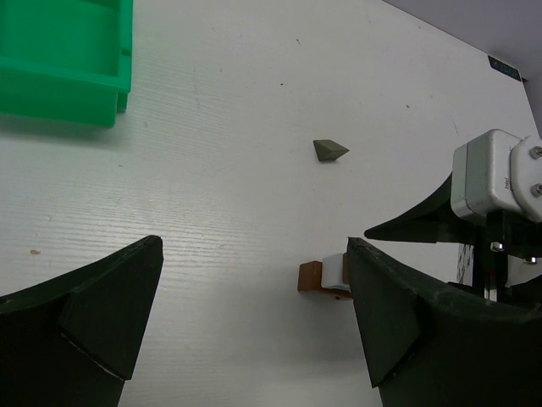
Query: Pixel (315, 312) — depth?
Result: 14.0 inches or so.
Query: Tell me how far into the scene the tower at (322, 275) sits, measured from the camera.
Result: It's about 13.1 inches away.
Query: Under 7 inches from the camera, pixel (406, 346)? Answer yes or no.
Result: yes
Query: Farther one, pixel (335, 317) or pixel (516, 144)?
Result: The farther one is pixel (335, 317).
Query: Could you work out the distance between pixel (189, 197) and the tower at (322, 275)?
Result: Just about 6.1 inches.
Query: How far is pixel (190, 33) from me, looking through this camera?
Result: Maybe 15.5 inches.
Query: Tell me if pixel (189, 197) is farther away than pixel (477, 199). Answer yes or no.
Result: yes
